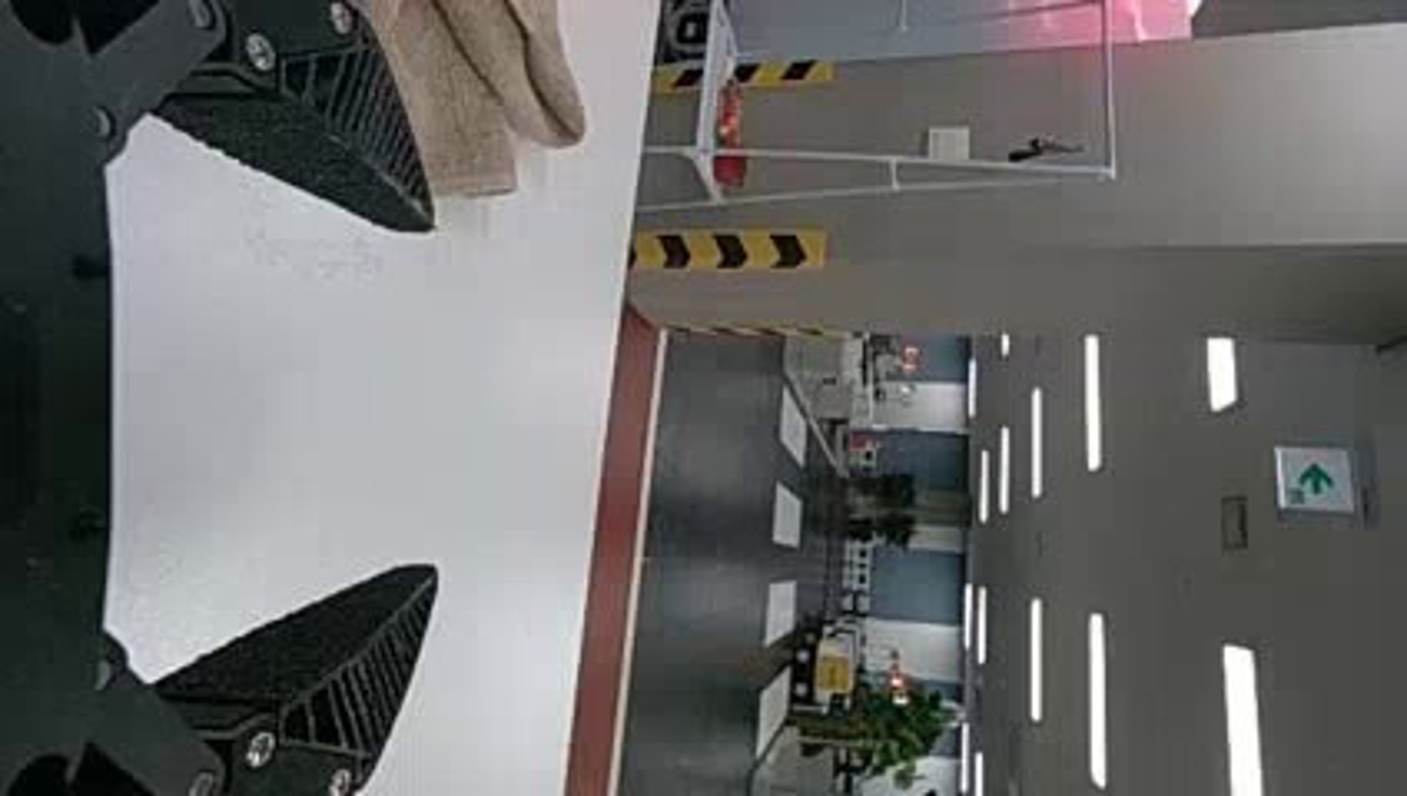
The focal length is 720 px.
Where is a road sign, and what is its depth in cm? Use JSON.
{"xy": [1315, 485], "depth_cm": 263.6}
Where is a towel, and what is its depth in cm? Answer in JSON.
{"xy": [476, 58], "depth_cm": 36.0}
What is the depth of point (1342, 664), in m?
2.719
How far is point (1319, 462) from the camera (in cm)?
264.9
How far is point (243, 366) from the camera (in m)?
0.257
